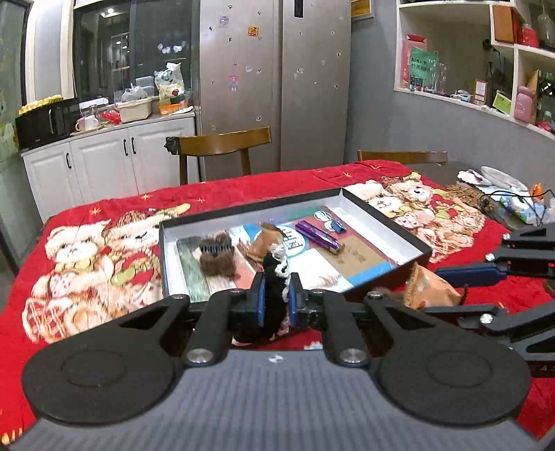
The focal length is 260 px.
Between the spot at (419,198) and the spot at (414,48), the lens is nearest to the spot at (419,198).
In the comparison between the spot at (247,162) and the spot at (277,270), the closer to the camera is the spot at (277,270).
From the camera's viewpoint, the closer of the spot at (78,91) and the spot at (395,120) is the spot at (395,120).
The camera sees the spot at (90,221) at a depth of 42 centimetres.
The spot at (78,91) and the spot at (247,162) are 172 centimetres apart.
